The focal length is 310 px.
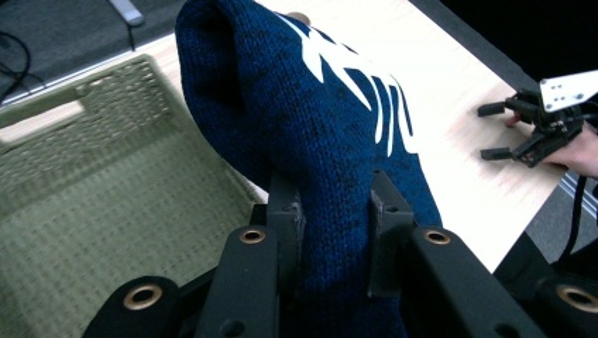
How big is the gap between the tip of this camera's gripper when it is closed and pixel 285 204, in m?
0.04

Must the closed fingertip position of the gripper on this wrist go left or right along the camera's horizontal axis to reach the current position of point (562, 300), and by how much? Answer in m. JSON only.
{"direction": "right", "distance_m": 0.037}

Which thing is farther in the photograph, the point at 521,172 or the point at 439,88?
the point at 439,88

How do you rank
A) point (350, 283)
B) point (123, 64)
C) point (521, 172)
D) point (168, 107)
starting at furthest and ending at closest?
1. point (521, 172)
2. point (168, 107)
3. point (123, 64)
4. point (350, 283)

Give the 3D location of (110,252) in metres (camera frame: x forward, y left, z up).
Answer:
(0.360, 0.223, -0.099)

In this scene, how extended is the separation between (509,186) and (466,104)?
0.16 metres

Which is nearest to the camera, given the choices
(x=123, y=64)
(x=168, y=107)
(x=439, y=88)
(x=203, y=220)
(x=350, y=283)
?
(x=350, y=283)

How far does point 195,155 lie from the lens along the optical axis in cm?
42.4

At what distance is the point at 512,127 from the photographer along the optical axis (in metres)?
0.54

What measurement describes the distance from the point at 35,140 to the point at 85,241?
128mm

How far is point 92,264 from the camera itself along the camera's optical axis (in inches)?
13.86

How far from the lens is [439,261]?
63 mm

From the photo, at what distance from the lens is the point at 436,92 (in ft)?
1.80

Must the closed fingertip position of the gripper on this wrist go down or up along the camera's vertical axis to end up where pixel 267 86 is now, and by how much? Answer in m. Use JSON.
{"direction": "up", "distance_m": 0.030}

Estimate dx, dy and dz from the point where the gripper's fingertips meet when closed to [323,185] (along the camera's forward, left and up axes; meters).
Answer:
(-0.032, 0.003, 0.003)

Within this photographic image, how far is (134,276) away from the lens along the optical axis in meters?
0.35

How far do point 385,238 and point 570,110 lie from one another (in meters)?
0.49

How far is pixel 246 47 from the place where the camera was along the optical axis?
0.09m

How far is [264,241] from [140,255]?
0.36 m

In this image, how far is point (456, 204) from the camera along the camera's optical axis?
0.46 m

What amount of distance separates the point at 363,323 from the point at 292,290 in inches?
0.85

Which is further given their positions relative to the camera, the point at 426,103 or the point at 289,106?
the point at 426,103

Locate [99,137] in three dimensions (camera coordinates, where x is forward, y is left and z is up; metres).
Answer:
(0.395, 0.259, 0.042)

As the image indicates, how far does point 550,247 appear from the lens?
1174 millimetres

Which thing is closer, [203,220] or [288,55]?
[288,55]

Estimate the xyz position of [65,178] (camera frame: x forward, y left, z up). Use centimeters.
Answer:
(38.6, 29.7, -1.1)

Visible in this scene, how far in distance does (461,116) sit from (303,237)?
0.55 meters
